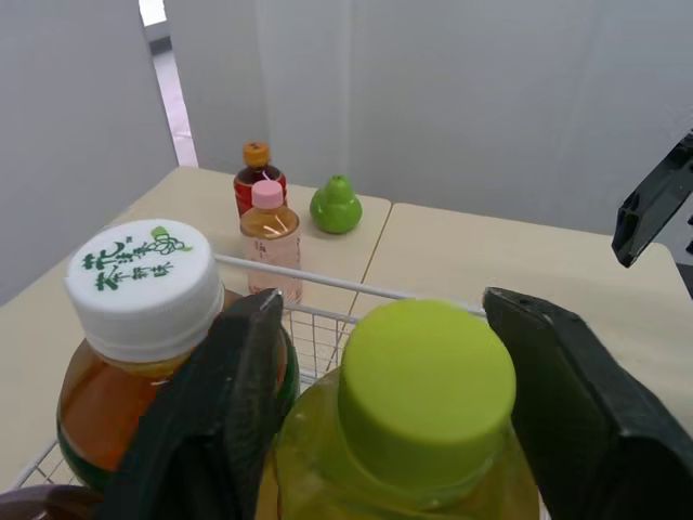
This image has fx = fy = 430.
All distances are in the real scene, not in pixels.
Going straight from pixel (198, 277) to pixel (344, 494) covers 0.051 m.
Between pixel (207, 102) and pixel (344, 494), the more distant from the lens is pixel (207, 102).
In camera coordinates, pixel (230, 124) has a depth of 0.846 m.
